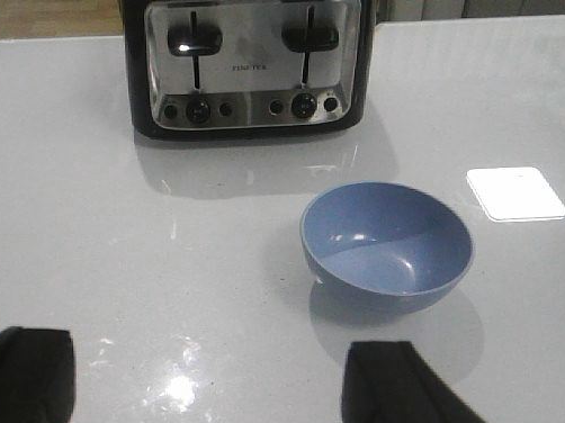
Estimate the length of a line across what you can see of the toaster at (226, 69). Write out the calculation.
True size ≈ 25.9 cm
Endpoints: (126, 69), (367, 69)
Size in pixels = 367 - 126 = 241 px
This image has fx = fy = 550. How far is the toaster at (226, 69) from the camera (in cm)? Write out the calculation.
Distance from the camera = focal length · true size / size in pixels = 550 · 25.9 / 241 = 59.1 cm
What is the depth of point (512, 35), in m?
0.820
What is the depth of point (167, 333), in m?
0.452
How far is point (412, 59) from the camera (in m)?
0.781
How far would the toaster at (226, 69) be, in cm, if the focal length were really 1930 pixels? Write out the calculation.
Distance from the camera = focal length · true size / size in pixels = 1930 · 25.9 / 241 = 207.4 cm
